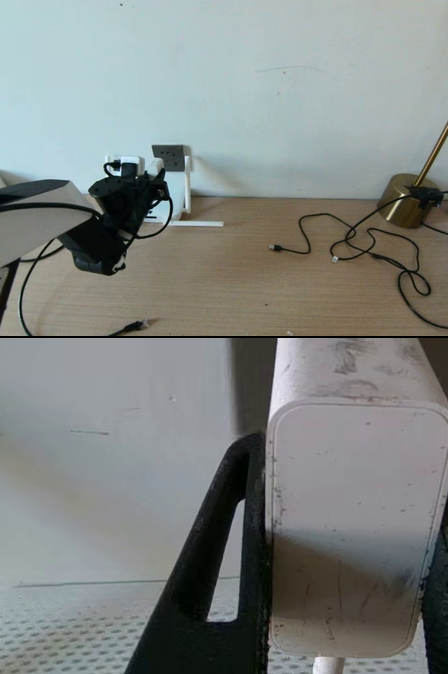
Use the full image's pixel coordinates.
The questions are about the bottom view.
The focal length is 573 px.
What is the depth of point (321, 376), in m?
0.094
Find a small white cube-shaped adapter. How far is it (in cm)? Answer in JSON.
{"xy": [360, 503], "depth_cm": 9.6}
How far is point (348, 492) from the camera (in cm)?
9.5
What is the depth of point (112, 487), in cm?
21.9
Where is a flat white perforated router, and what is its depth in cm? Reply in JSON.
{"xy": [16, 670], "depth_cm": 22.7}
